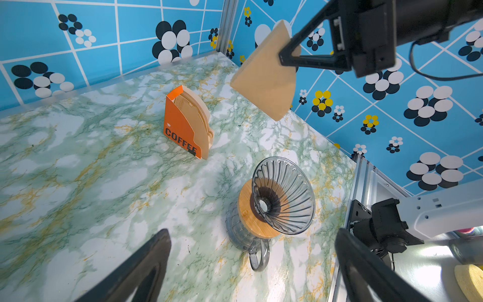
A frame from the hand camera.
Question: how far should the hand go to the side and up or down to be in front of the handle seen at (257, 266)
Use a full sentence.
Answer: Aiming the tool tip at the handle seen at (257, 266) without moving forward requires 1.2 centimeters to the right and 24.0 centimeters down.

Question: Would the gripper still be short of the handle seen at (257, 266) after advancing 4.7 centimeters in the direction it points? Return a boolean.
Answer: True

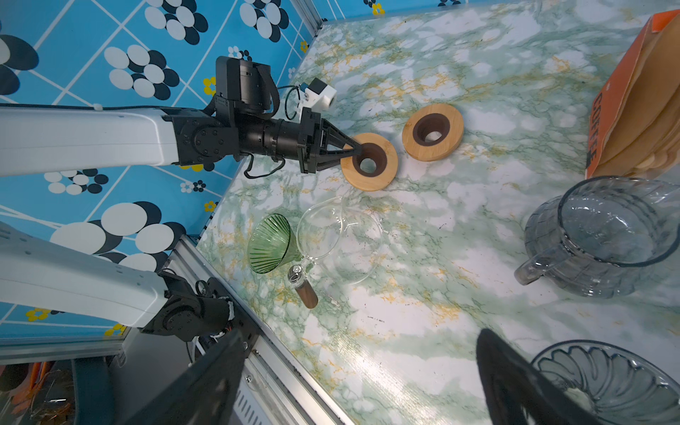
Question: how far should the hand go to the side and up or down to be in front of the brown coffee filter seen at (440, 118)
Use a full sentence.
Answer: Aiming the tool tip at the brown coffee filter seen at (440, 118) without moving forward requires 13.7 centimeters to the right and 3.3 centimeters up.

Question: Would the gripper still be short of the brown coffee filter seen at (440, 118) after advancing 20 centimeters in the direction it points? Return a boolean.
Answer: True

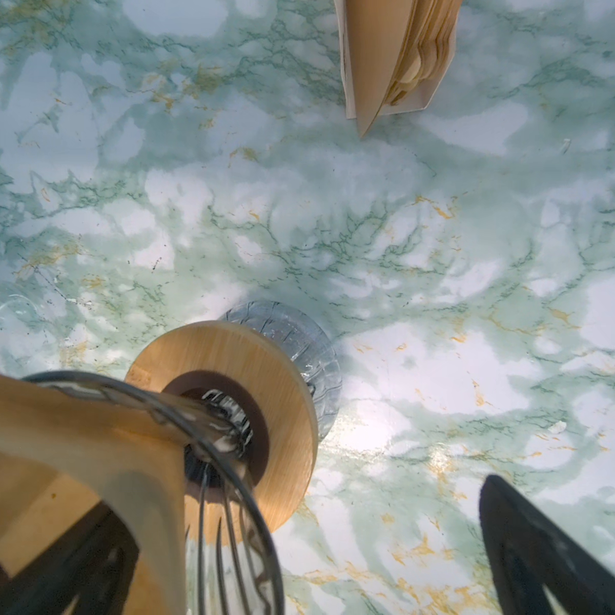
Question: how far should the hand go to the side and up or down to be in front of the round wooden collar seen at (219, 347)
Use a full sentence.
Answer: Aiming the tool tip at the round wooden collar seen at (219, 347) without moving forward requires 3.9 centimeters to the left and 0.0 centimeters up.

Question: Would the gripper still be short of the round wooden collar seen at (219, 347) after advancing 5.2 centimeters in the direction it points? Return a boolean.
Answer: True

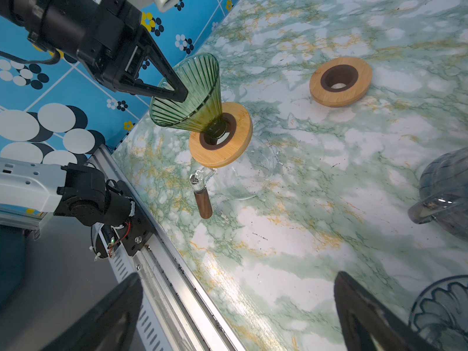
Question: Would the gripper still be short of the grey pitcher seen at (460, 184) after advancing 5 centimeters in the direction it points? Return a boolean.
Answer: True

